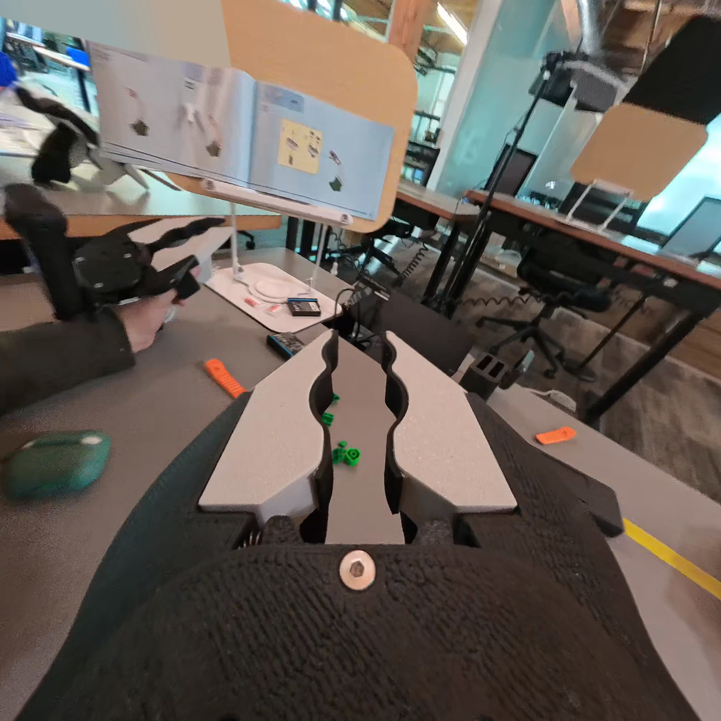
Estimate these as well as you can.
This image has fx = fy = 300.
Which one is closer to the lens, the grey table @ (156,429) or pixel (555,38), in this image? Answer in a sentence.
Between the grey table @ (156,429) and pixel (555,38), the lens is nearest to the grey table @ (156,429).
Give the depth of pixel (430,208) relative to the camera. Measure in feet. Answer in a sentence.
The depth of pixel (430,208) is 5.1ft.
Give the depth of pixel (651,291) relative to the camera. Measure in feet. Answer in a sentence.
Pixel (651,291) is at a depth of 3.9ft.
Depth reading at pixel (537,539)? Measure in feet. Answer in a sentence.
From where the picture was taken, pixel (537,539) is about 0.2ft away.
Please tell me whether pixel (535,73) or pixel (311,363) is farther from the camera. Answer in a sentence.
Between pixel (535,73) and pixel (311,363), the one lying at greater depth is pixel (535,73).
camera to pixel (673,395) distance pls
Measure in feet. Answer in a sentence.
Measured from the camera, pixel (673,395) is 7.5ft away.
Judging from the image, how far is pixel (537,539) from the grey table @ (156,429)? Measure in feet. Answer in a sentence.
The actual distance between pixel (537,539) and the grey table @ (156,429) is close to 1.1ft.
